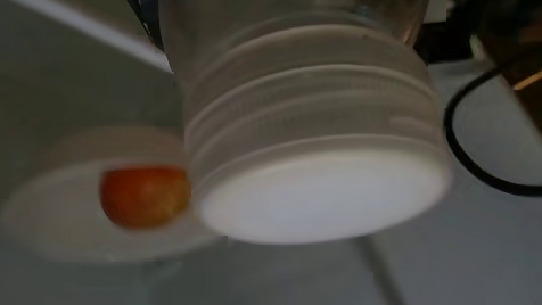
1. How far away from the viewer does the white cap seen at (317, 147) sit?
About 58 mm.
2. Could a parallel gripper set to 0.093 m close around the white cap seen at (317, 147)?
Yep.
